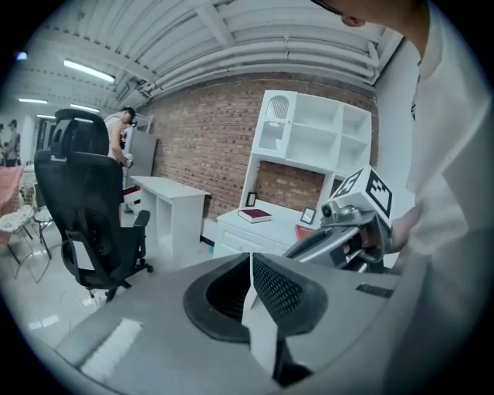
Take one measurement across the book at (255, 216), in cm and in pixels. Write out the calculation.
Actual size ≈ 24.1 cm
Edges: (240, 216), (271, 216)
Size in pixels = 271 − 240 = 31 px
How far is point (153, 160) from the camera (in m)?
1.973
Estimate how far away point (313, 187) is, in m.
1.130
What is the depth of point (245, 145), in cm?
134.3
